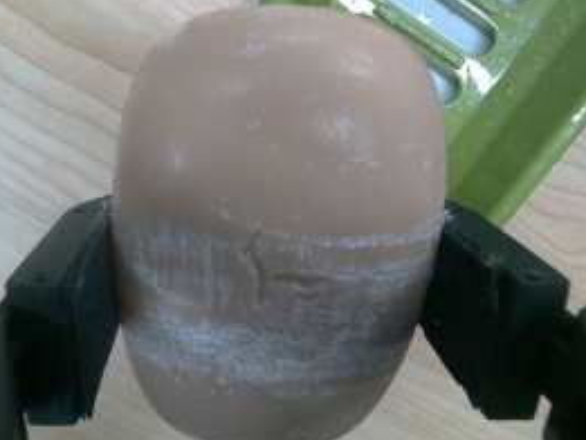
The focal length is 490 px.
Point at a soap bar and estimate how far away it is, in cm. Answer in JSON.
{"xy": [279, 182], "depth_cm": 6.9}
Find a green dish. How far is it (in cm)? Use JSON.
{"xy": [557, 12], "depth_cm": 14.8}
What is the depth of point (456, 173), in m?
0.160
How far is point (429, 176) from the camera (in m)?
0.077
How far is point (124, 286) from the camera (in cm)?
8.5
